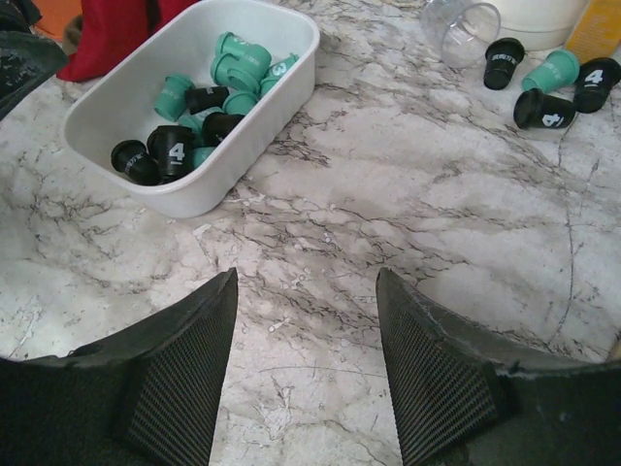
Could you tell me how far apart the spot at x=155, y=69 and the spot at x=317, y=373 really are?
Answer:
Roughly 0.342 m in a straight line.
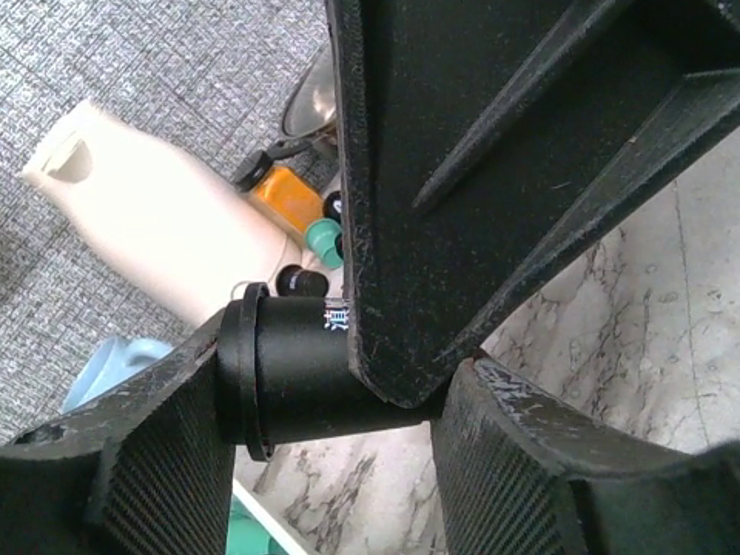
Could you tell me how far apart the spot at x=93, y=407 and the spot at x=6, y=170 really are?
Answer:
Roughly 0.607 m in a straight line.
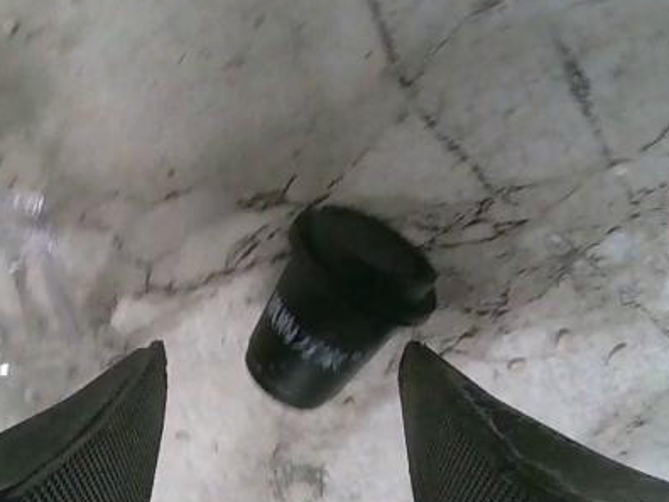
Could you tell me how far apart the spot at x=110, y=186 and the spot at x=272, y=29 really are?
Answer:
Roughly 0.061 m in a straight line.
